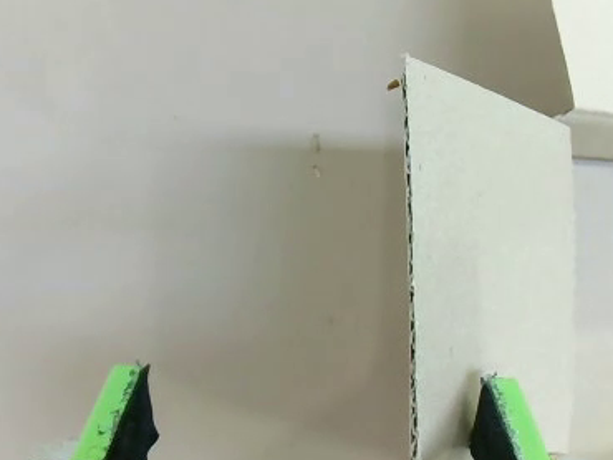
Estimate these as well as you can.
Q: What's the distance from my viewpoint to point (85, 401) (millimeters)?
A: 277 mm.
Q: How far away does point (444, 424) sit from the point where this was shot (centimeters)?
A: It's roughly 14.5 cm from the lens.
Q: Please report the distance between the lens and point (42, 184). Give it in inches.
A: It's about 10.9 in away.
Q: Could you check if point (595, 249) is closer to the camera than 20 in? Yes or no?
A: Yes
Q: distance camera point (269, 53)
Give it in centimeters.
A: About 30.4 cm.
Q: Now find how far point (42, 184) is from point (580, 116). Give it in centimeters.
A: About 25.0 cm apart.
